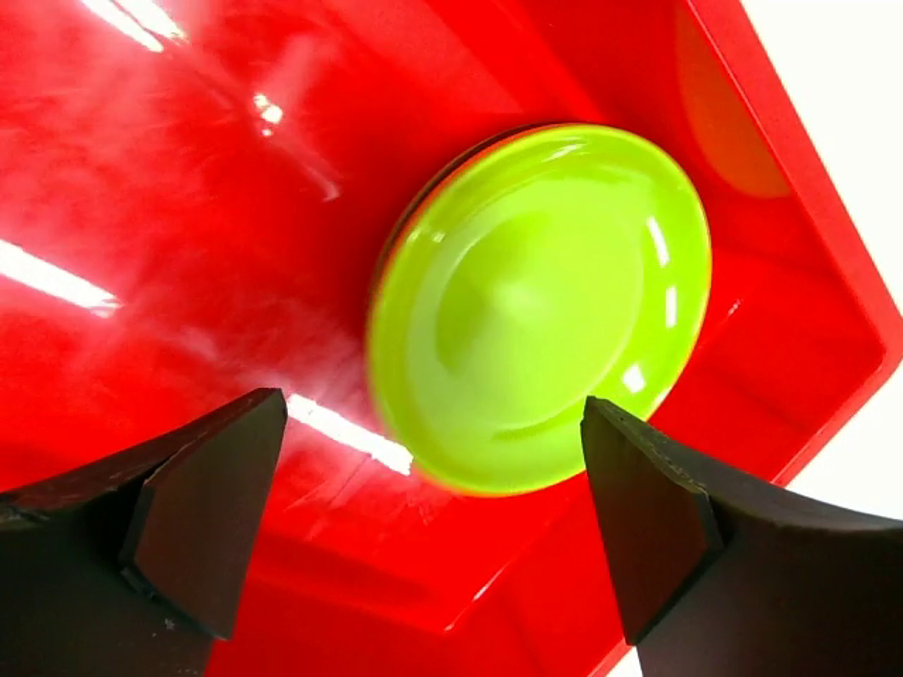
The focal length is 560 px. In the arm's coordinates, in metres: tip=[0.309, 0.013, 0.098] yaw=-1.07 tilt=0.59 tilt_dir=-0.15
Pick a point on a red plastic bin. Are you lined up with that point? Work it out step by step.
Red plastic bin: pixel (215, 161)
Spot straight below the gripper: (386, 344)
Gap right in the picture ≈ -0.045 m
Gap up in the picture ≈ 0.057 m
Picture right, in the arm's axes = (cos(yaw), sin(yaw)) = (cos(-1.07), sin(-1.07)) = (0.480, -0.877)
Picture up, in the arm's axes = (-sin(yaw), cos(yaw)) = (0.877, 0.480)
Move = gap right × picture right + gap up × picture up = -0.045 × (0.480, -0.877) + 0.057 × (0.877, 0.480) = (0.028, 0.067) m
New position = tip + move = (0.309, 0.013) + (0.028, 0.067) = (0.337, 0.080) m
Distance to move = √(0.028² + 0.067²) = 0.073 m
Lined up (within 0.02 m)? 0.073 ≥ 0.02, so no
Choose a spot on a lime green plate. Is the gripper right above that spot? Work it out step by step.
Lime green plate: pixel (543, 285)
Spot straight below the gripper: (386, 344)
Gap right in the picture ≈ 0.065 m
Gap up in the picture ≈ 0.009 m
Picture right, in the arm's axes = (cos(yaw), sin(yaw)) = (cos(-1.07), sin(-1.07)) = (0.480, -0.877)
Picture up, in the arm's axes = (-sin(yaw), cos(yaw)) = (0.877, 0.480)
Move = gap right × picture right + gap up × picture up = 0.065 × (0.480, -0.877) + 0.009 × (0.877, 0.480) = (0.039, -0.053) m
New position = tip + move = (0.309, 0.013) + (0.039, -0.053) = (0.348, -0.040) m
Distance to move = √(0.039² + (-0.053)²) = 0.066 m
Lined up (within 0.02 m)? 0.066 ≥ 0.02, so no
